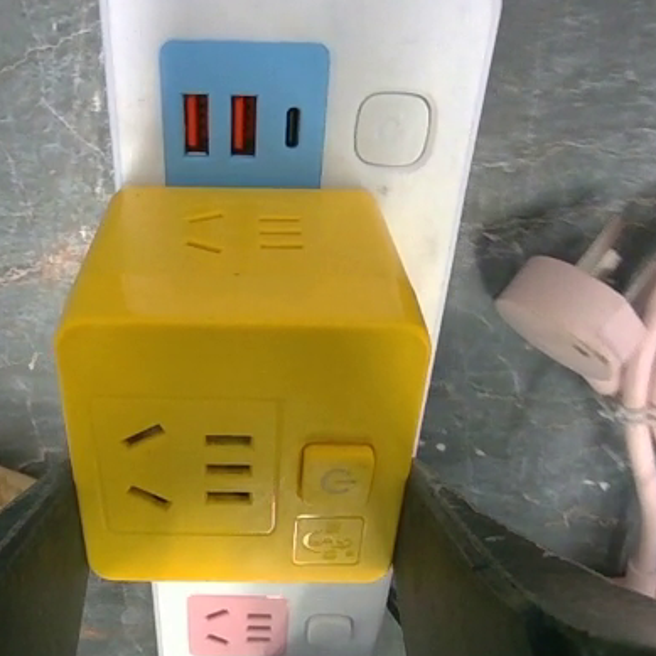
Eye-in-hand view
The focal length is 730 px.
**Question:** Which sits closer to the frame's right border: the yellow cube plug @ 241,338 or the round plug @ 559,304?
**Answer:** The round plug.

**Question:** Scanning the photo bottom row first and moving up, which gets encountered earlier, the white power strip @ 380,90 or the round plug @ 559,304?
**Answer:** The round plug.

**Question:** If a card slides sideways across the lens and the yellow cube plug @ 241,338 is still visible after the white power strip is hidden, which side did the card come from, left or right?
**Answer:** Right.

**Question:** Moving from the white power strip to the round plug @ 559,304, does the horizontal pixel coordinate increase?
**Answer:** Yes.

